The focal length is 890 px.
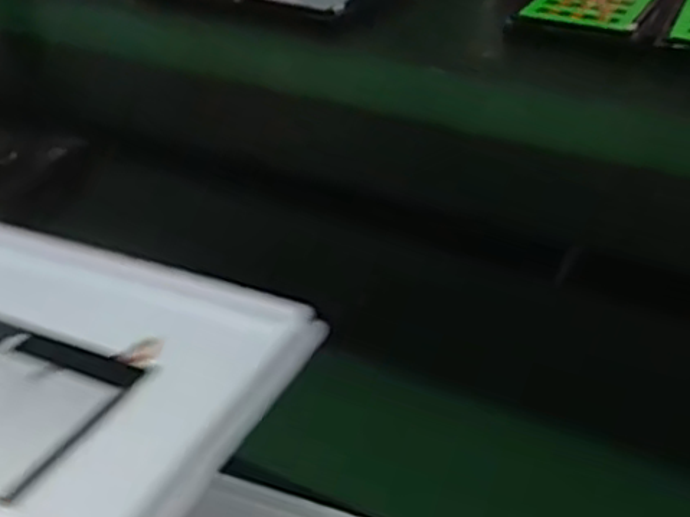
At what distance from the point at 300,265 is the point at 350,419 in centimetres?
21.3

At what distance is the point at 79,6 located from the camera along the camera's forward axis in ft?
4.899

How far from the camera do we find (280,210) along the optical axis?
3.924 feet

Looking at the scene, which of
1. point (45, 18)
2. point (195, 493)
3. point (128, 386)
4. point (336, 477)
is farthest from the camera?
point (45, 18)

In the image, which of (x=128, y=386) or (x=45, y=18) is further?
(x=45, y=18)

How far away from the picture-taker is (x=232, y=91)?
3.930 ft

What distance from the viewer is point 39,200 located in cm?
93.0

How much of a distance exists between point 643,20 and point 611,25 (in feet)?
0.151

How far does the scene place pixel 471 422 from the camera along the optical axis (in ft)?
3.582

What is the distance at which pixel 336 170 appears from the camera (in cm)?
118.2

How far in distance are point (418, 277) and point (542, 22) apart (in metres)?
0.361

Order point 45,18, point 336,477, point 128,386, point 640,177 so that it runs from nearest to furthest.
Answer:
point 128,386 < point 640,177 < point 336,477 < point 45,18

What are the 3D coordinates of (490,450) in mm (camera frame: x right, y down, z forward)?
(177, 233, 1073)

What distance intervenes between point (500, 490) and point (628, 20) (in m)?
0.595

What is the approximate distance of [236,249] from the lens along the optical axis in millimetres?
1199

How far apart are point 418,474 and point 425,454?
0.026m

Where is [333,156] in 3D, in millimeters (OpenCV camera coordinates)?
(-15, -136, 1183)

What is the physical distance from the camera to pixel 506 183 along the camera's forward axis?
1107 millimetres

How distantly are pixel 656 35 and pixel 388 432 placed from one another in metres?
0.589

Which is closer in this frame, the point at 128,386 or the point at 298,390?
the point at 128,386

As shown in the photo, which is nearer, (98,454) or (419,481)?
(98,454)

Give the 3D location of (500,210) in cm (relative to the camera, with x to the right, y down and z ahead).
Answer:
(19.6, -6.0, 111.0)

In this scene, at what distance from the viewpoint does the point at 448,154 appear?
1.136 m
